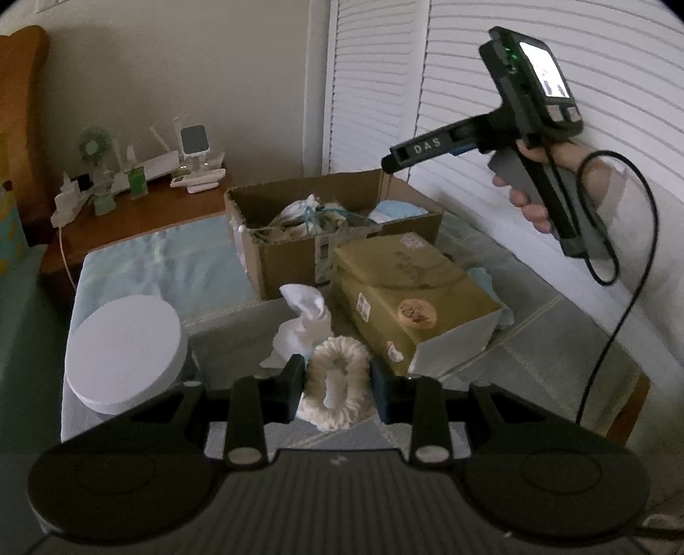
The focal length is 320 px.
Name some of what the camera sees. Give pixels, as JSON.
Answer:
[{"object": "cream fluffy scrunchie", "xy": [338, 391]}]

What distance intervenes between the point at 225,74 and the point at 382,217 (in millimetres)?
739

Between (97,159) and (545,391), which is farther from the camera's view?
(97,159)

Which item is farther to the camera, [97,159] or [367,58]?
[367,58]

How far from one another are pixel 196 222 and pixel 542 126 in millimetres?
431

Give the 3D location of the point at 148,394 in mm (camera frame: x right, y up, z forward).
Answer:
(-110, -62, 154)

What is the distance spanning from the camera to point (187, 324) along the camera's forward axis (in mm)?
280

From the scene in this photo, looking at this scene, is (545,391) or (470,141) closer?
(470,141)

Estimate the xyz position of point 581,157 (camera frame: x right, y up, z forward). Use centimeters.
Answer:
(17.1, 9.1, 16.1)

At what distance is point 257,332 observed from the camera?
28.0cm

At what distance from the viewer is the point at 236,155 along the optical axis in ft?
2.913

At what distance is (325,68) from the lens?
0.802 m

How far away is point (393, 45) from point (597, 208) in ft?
1.910

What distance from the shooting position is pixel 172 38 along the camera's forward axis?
0.573 metres

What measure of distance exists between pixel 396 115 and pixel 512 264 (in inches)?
16.72

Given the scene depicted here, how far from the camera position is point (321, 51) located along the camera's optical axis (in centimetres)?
76.5

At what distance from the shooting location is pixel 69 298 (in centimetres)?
48.5

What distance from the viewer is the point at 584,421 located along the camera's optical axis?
203 mm
